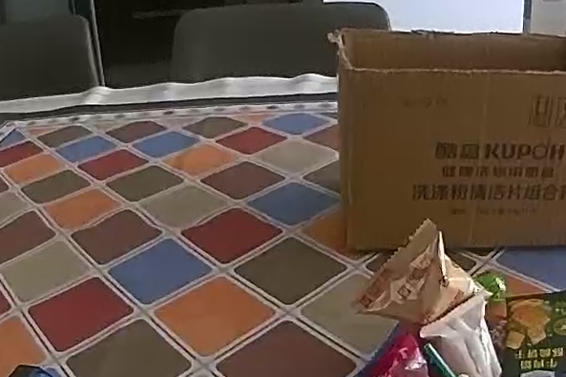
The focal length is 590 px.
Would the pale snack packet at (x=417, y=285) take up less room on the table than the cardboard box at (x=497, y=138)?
yes

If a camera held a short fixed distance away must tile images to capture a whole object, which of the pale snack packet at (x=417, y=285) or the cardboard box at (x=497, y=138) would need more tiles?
the cardboard box

